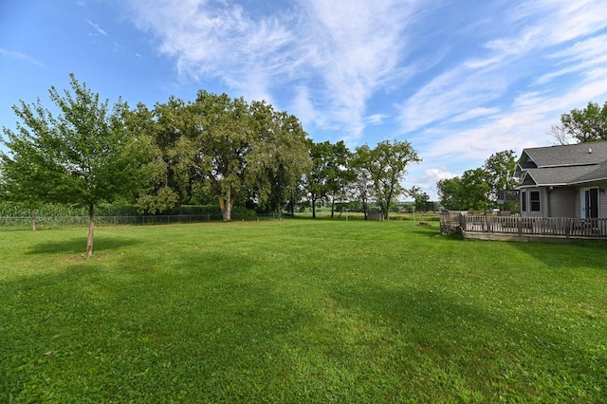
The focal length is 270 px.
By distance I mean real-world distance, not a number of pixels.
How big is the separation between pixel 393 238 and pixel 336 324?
36.1 feet

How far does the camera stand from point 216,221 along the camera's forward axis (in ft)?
98.8

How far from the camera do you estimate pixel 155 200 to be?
2616 centimetres

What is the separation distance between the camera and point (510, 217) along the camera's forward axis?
500 inches

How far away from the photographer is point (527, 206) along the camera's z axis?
674 inches

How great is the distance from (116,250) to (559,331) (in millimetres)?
12734

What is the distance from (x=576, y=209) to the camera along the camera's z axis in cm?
1479

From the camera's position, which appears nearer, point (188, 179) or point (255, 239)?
point (255, 239)

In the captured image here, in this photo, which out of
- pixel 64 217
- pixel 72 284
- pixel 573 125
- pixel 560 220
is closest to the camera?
pixel 72 284

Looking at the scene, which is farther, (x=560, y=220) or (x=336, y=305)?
(x=560, y=220)

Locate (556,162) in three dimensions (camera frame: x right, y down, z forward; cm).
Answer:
(1616, -252, 1755)

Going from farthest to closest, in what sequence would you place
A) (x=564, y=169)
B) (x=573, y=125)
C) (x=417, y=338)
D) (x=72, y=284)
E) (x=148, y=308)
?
1. (x=573, y=125)
2. (x=564, y=169)
3. (x=72, y=284)
4. (x=148, y=308)
5. (x=417, y=338)

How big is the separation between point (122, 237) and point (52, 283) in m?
9.66

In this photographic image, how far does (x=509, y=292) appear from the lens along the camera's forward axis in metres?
5.52

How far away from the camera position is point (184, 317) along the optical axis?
4406 mm

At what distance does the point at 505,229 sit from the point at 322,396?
538 inches

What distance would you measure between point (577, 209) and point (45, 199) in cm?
2394

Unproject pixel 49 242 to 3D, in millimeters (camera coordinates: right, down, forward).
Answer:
(-11797, 1874, 12758)

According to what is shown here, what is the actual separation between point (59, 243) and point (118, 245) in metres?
2.97

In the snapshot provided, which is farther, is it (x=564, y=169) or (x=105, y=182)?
(x=564, y=169)

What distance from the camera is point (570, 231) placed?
1132cm

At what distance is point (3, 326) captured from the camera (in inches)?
159

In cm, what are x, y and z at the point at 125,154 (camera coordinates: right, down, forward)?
(-580, -156, 895)
